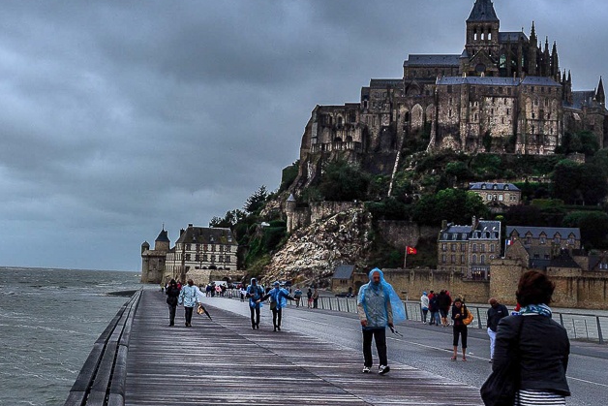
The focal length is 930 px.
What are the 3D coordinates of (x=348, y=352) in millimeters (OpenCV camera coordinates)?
(853, 2894, 18001)

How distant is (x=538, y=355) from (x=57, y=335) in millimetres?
32333

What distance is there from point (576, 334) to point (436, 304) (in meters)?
7.36

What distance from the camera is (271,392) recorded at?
11.4 metres

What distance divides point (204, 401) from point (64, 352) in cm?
2012

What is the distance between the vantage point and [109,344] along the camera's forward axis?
17.2m

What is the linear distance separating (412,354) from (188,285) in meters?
8.54

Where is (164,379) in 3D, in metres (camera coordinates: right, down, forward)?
(-1.89, 2.38, 12.46)

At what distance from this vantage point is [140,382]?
39.4 feet

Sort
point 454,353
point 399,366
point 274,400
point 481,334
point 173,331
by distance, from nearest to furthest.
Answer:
point 274,400 → point 399,366 → point 454,353 → point 173,331 → point 481,334

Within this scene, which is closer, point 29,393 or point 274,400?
point 274,400

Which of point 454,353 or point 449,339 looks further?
point 449,339

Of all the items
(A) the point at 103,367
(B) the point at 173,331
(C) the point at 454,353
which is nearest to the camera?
(A) the point at 103,367

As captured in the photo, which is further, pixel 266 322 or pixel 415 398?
pixel 266 322

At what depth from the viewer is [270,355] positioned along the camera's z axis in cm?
1688

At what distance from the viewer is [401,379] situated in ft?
43.8

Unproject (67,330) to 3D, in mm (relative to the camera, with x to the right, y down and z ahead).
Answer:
(-9928, 5364, 38566)

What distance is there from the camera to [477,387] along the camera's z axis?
12.9 metres

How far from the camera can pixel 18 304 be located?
62.7 metres

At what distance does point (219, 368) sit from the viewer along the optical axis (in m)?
14.1

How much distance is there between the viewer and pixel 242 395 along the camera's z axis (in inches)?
435

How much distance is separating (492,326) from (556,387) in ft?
33.6

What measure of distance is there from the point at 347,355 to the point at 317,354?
1.88 ft
